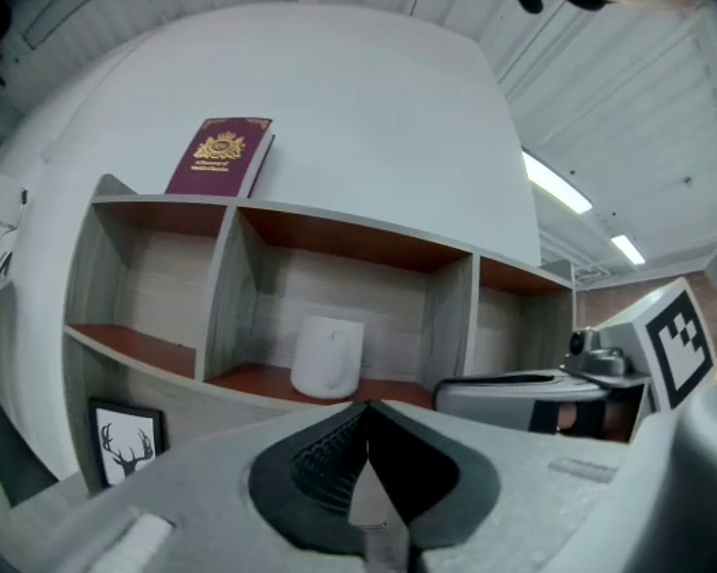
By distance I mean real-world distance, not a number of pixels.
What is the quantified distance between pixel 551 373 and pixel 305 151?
1.670 feet

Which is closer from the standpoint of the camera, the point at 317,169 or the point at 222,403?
the point at 222,403

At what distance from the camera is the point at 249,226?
260 mm

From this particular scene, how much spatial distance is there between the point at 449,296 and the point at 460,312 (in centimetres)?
4.0

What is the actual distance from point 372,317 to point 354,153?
341 millimetres

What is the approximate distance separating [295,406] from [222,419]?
0.721ft

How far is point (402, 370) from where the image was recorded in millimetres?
338

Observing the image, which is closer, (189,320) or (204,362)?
(204,362)

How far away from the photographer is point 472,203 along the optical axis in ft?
1.373

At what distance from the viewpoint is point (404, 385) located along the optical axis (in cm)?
30.3

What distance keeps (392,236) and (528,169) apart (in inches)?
69.85

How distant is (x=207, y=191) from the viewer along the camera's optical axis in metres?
0.282

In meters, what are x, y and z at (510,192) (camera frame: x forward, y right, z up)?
(0.450, 0.405, 0.263)

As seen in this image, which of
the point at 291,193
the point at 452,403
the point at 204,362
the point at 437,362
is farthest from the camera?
the point at 291,193

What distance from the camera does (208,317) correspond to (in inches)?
7.62

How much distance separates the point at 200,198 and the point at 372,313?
0.301 meters

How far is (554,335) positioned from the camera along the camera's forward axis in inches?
11.48

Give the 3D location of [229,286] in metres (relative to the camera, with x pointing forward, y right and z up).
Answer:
(0.232, -0.159, 0.002)

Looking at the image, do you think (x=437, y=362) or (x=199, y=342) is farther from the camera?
(x=437, y=362)

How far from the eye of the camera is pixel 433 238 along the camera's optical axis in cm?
24.2

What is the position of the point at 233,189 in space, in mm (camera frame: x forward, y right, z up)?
(288, -198, 155)

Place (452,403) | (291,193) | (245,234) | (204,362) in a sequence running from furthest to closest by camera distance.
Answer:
(291,193)
(245,234)
(204,362)
(452,403)

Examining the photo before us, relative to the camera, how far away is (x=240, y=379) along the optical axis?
222 millimetres
